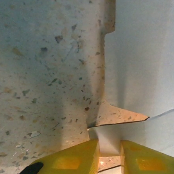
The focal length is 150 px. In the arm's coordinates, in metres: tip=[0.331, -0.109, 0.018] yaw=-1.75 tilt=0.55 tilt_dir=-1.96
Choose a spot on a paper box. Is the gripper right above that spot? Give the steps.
Paper box: at (170, 57)
Spot straight below the gripper: (104, 141)
Offset right in the image ≈ 0.046 m
Offset up in the image ≈ 0.047 m
Image right, in the arm's axes = (cos(yaw), sin(yaw)) = (cos(-1.75), sin(-1.75)) = (-0.178, -0.984)
Image up, in the arm's axes = (-sin(yaw), cos(yaw)) = (0.984, -0.178)
Move = offset right * image right + offset up * image up = 0.046 * (-0.178, -0.984) + 0.047 * (0.984, -0.178) = (0.038, -0.054) m
New position = tip + move = (0.331, -0.109) + (0.038, -0.054) = (0.369, -0.163) m
Length of the move = sqrt(0.038^2 + (-0.054)^2) = 0.066 m
Lined up (within 0.02 m)? 0.066 >= 0.02, so no
